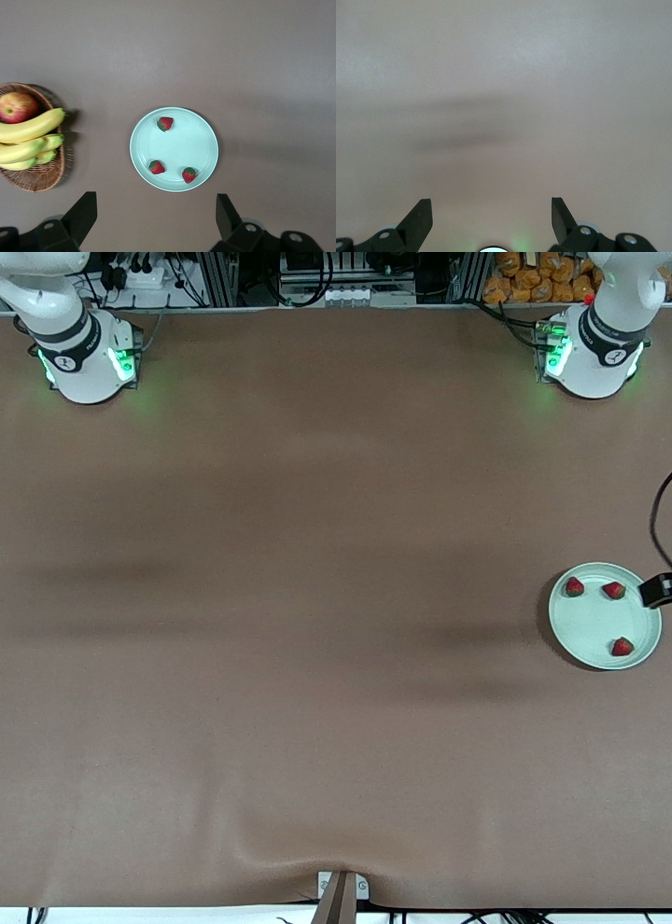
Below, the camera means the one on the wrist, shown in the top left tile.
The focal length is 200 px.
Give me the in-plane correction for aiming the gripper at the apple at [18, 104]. Left: 317 millimetres, up: 89 millimetres
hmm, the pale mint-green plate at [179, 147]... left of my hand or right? Right
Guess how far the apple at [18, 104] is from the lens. 437 millimetres
